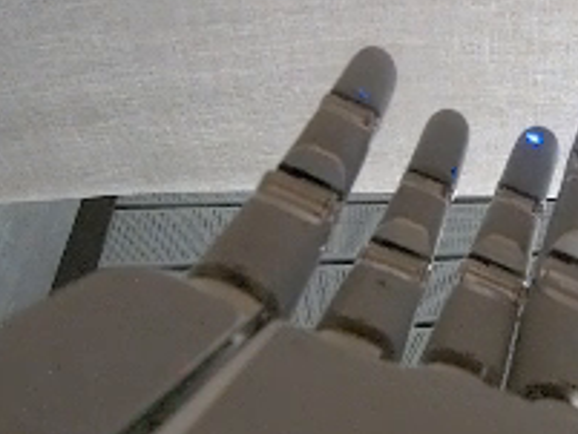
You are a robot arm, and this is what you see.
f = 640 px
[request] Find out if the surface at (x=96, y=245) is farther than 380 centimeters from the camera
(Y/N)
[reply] N
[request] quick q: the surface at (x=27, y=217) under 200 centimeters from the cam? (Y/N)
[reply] Y
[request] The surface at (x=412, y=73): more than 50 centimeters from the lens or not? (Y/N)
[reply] Y
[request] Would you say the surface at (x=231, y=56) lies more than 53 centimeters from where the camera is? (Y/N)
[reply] Y
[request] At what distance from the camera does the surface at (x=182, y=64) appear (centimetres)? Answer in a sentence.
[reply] Relative to the camera, the surface at (x=182, y=64) sits at a depth of 71.1 centimeters.
